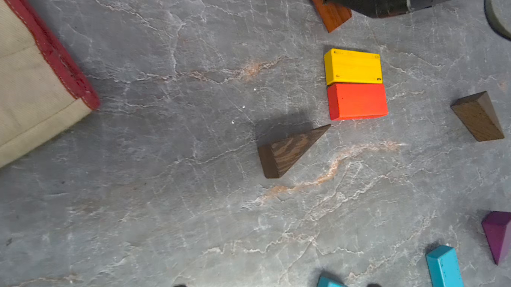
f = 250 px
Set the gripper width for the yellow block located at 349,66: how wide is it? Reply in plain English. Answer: My estimate is 29 millimeters.
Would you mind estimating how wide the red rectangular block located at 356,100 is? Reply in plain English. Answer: Just about 32 millimeters.
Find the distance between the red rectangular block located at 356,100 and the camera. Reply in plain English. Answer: The camera is 240 millimeters from the red rectangular block located at 356,100.
